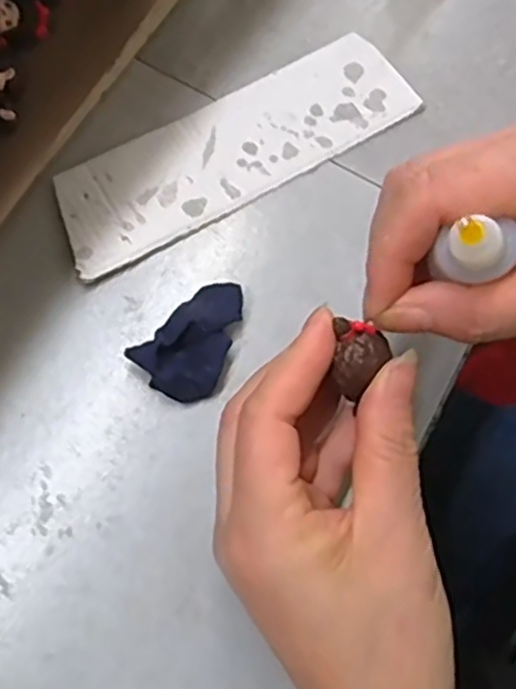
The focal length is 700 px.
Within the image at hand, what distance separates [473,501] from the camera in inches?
16.82

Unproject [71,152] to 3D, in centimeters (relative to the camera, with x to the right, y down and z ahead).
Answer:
(-8.7, -8.9, 31.8)

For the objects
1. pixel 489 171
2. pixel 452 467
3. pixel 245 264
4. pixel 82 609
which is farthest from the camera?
pixel 452 467

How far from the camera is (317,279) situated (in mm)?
316

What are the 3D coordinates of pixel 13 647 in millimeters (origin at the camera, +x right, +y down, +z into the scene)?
(-90, 111, 263)

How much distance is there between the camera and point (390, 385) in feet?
0.78

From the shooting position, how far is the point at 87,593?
26.9 cm

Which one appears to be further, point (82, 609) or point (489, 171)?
point (82, 609)

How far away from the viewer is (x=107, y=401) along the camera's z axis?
290 mm

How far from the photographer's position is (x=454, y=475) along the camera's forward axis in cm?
43.4

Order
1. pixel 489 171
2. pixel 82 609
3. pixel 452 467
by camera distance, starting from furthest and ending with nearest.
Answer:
pixel 452 467 > pixel 82 609 > pixel 489 171

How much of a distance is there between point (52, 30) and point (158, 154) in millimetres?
81

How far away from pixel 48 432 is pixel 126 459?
0.03 meters

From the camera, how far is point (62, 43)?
0.33 metres

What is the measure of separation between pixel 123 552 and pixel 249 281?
0.407 ft

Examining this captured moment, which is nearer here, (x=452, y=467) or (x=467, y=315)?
(x=467, y=315)

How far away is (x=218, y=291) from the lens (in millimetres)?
298

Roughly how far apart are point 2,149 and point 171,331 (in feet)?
0.38

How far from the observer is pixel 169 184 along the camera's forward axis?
12.55 inches

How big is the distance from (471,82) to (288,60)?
0.307 ft

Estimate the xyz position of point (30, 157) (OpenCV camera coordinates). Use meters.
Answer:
(-0.104, -0.085, 0.311)

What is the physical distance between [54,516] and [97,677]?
59 millimetres

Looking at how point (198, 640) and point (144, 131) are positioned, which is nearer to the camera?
point (198, 640)
